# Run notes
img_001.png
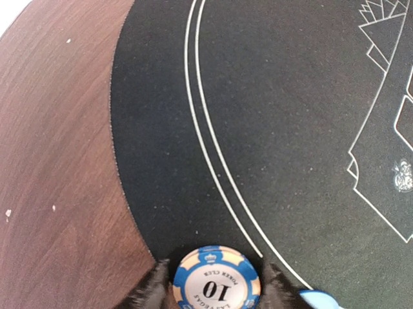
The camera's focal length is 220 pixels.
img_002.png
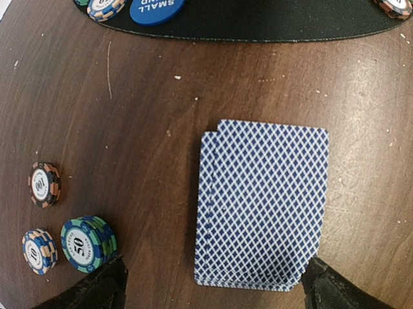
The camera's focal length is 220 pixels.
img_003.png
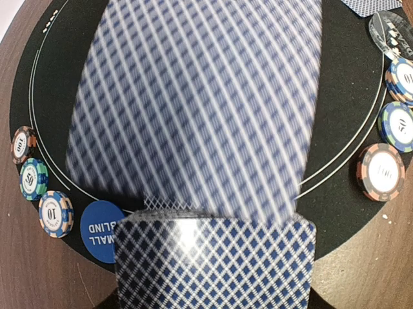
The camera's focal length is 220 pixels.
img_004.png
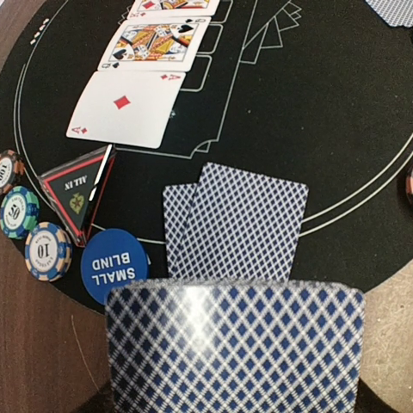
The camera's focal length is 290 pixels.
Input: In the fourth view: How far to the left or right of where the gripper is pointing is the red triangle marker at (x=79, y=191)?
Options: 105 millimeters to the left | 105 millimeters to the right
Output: 105 millimeters to the left
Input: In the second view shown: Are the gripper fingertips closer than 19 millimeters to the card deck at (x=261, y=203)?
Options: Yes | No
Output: No
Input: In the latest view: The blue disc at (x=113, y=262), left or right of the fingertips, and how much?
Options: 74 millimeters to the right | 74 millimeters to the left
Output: 74 millimeters to the left
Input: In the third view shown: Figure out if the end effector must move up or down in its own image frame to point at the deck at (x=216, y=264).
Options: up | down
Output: up
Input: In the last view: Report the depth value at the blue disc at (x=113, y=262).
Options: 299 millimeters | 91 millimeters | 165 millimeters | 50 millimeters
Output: 165 millimeters
